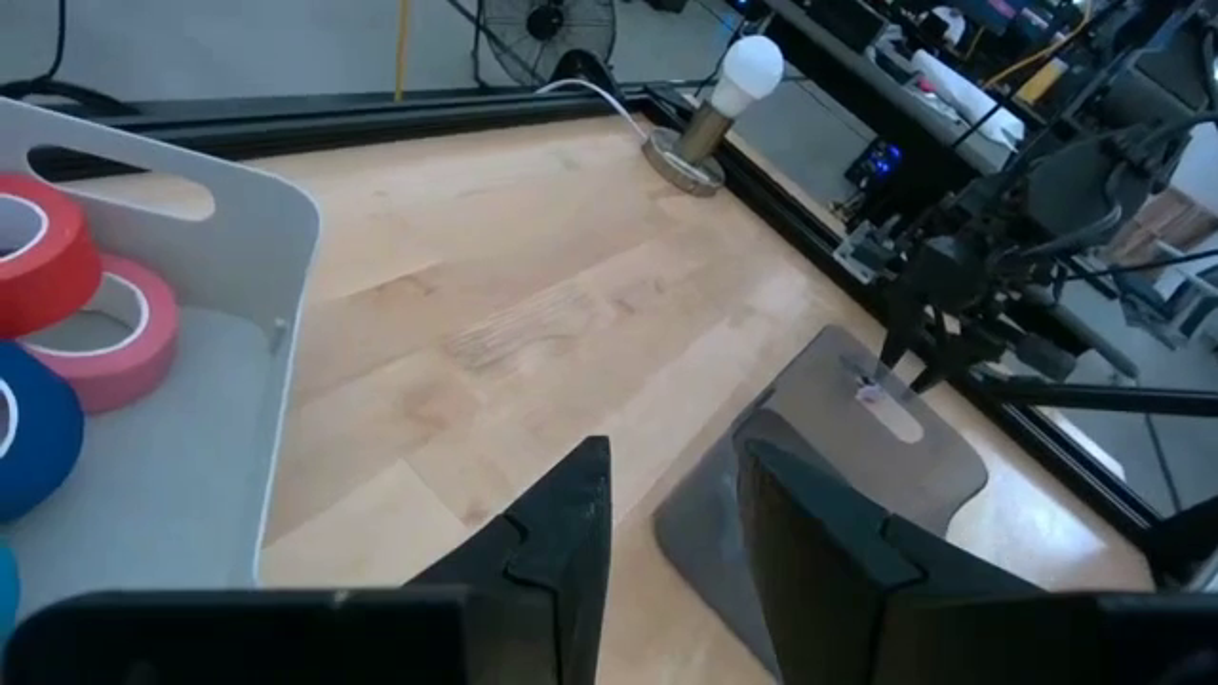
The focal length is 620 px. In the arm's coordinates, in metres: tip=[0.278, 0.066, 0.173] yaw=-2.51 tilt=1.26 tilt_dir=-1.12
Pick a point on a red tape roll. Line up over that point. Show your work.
Red tape roll: pixel (48, 254)
Where the gripper would land: below the picture
Gap right in the picture ~ -0.162 m
Gap up in the picture ~ 0.105 m
Picture right, in the arm's axes = (cos(yaw), sin(yaw)) = (cos(-2.51), sin(-2.51)) = (-0.807, -0.590)
Picture up, in the arm's axes = (-sin(yaw), cos(yaw)) = (0.590, -0.807)
Move = gap right * picture right + gap up * picture up = -0.162 * (-0.807, -0.590) + 0.105 * (0.590, -0.807) = (0.193, 0.011) m
New position = tip + move = (0.278, 0.066) + (0.193, 0.011) = (0.471, 0.077) m
Distance to move = sqrt(0.193**2 + 0.011**2) = 0.193 m
Lined up to begin with (within 0.02 m)? 0.193 >= 0.02, so no
